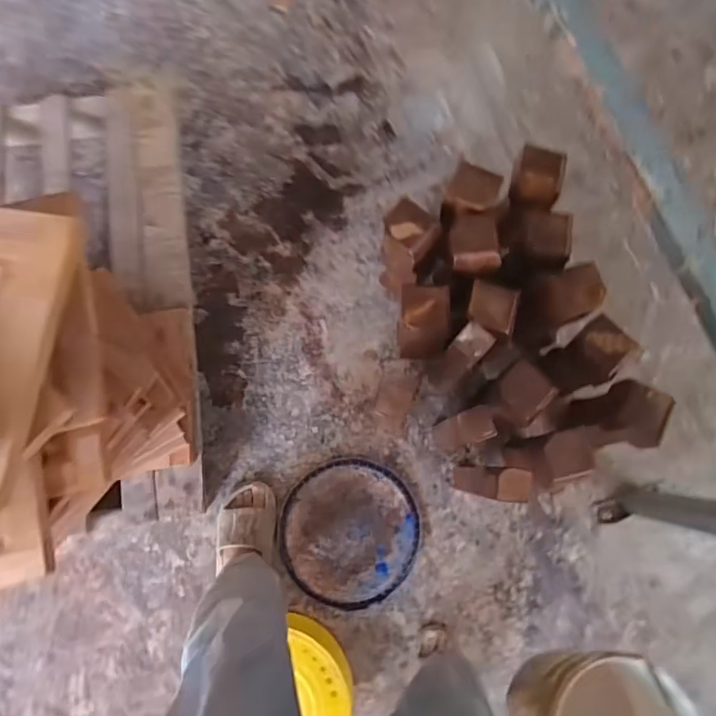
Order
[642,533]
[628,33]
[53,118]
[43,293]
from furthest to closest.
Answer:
[628,33], [53,118], [642,533], [43,293]

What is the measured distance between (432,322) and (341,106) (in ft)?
2.469

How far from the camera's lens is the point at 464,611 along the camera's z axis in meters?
1.082

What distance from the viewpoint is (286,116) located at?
1.320 meters

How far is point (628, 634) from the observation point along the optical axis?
3.462 ft

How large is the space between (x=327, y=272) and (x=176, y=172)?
0.403m

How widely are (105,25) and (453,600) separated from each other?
170.4 cm

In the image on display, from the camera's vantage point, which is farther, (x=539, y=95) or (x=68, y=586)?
(x=539, y=95)

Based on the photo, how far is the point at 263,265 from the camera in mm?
1244

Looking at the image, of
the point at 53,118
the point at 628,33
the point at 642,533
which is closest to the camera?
the point at 642,533

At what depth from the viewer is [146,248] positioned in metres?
1.144

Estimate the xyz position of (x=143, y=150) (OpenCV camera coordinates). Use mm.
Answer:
(-476, -464, 1174)

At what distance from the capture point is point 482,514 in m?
1.110

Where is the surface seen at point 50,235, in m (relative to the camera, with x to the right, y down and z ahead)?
(-0.340, -0.137, 0.595)

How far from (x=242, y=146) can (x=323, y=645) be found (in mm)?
1164

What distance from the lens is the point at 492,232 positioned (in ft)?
2.878

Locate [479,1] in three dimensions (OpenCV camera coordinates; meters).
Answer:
(0.299, -0.877, 1.220)

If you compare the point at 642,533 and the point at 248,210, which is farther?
the point at 248,210

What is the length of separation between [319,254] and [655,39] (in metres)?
1.083

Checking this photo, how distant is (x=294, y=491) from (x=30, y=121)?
104.5 cm

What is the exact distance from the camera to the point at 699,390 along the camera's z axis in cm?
112.6

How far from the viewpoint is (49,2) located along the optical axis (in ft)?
4.578

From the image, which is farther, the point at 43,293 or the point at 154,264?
the point at 154,264
